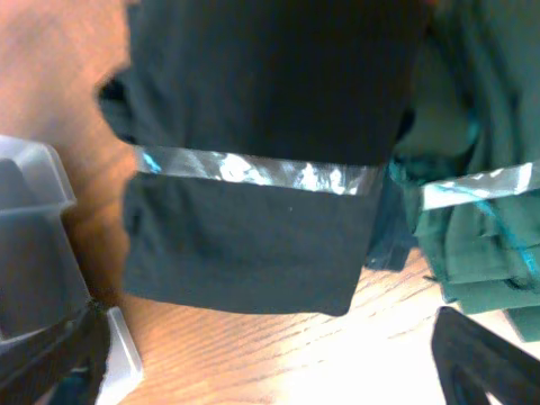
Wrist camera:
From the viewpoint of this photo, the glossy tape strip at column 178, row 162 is 16.3 cm away.
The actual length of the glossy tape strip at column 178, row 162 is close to 10.7 cm.
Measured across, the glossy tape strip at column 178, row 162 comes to 1.2 cm.
